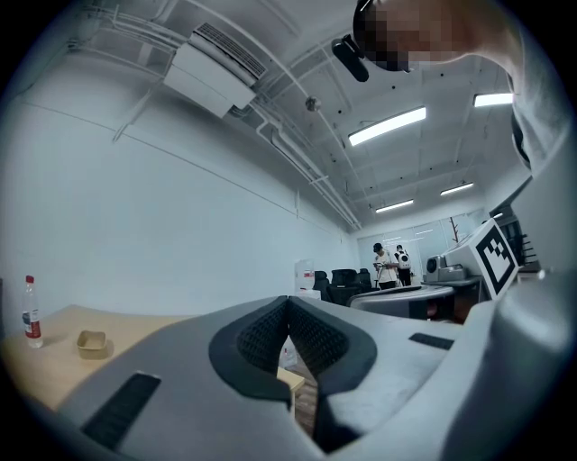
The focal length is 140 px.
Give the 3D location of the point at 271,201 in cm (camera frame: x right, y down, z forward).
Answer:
(-24.6, -44.1, 204.8)

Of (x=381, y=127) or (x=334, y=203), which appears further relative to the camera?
(x=334, y=203)

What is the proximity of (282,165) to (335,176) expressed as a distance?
1680mm

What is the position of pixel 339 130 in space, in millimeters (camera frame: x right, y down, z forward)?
(1042, -2026, 2296)

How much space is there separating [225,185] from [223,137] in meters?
0.773

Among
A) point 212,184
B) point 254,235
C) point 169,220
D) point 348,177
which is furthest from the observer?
point 348,177

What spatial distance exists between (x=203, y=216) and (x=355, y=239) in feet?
17.481

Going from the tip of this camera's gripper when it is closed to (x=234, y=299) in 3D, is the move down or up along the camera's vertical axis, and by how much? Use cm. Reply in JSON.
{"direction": "down", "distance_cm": 65.5}

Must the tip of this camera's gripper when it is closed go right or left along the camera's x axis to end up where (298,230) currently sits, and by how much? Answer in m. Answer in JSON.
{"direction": "right", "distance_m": 0.191}

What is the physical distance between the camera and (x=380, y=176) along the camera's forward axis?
11.821ft

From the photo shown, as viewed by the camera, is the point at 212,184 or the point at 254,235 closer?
the point at 212,184

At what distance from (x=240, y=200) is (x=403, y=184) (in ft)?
15.973

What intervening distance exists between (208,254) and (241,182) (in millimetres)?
992

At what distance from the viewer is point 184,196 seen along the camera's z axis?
107.5 cm

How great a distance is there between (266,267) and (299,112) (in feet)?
8.800

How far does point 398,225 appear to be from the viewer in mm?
4226

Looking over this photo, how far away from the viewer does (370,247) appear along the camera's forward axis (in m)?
4.701

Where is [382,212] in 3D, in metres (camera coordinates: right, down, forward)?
(3.705, -0.666, 4.682)

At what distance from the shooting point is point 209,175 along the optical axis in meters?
1.320

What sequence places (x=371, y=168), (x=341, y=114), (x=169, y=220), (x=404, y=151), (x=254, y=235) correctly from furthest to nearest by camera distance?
1. (x=371, y=168)
2. (x=404, y=151)
3. (x=341, y=114)
4. (x=254, y=235)
5. (x=169, y=220)

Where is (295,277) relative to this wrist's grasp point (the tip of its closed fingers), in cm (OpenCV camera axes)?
(10.7, 70.1, 195.6)

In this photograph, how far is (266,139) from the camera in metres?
1.630

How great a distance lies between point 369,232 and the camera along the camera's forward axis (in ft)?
15.946

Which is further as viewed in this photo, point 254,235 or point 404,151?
point 404,151

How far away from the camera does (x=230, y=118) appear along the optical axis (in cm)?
163.2

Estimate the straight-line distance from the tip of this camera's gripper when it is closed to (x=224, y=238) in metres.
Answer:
1.392

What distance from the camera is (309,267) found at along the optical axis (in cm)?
200.5
